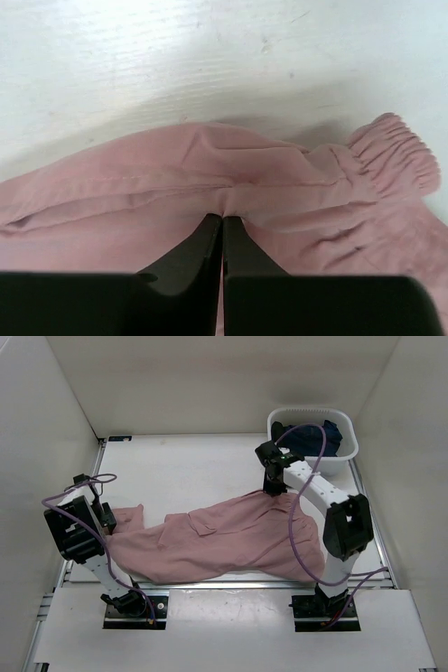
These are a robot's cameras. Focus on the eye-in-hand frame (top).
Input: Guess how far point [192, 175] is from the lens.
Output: Roughly 18.5 cm
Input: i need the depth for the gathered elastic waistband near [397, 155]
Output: Roughly 17.5 cm
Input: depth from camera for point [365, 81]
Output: Roughly 22.6 cm
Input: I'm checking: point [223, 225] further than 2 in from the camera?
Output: Yes
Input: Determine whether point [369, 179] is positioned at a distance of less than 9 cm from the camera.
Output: No
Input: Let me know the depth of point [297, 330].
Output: Roughly 3.0 cm
